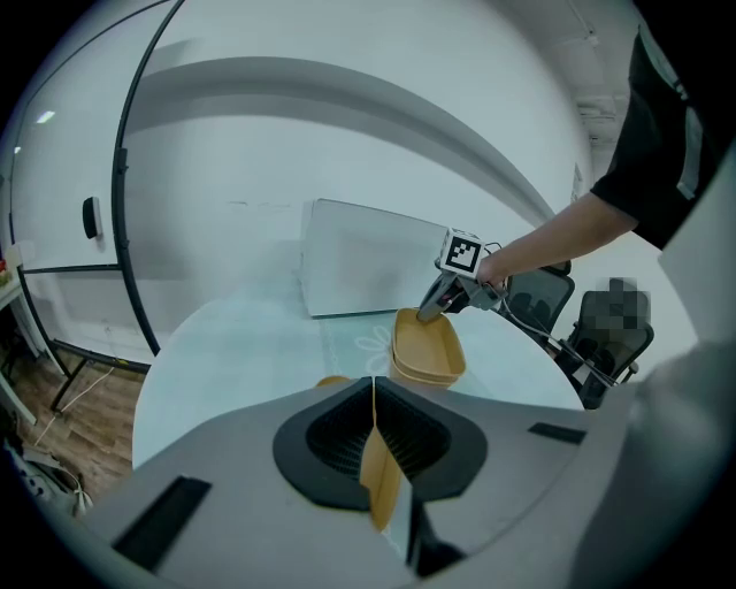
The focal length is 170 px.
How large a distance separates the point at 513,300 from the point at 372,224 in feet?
4.122

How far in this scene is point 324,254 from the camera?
323mm

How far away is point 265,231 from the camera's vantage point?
595 mm

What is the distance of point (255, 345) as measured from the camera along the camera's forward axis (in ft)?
0.903

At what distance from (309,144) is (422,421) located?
794mm

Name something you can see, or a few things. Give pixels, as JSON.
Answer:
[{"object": "glass", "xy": [428, 346]}]

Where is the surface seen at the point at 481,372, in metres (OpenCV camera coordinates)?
(0.236, 0.168, 0.314)

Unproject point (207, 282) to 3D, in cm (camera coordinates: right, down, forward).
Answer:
(-68.7, -4.6, 58.0)

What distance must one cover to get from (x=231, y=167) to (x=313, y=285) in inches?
23.61

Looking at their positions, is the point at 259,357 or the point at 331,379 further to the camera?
the point at 259,357

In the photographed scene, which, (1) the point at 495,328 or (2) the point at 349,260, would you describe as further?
(1) the point at 495,328

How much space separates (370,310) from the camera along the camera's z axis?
0.432 meters

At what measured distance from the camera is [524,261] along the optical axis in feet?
0.850

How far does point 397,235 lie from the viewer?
0.366 m

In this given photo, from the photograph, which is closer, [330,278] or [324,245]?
[324,245]

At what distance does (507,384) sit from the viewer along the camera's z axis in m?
0.284

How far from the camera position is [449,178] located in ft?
2.414

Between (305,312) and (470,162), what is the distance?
1.075 meters
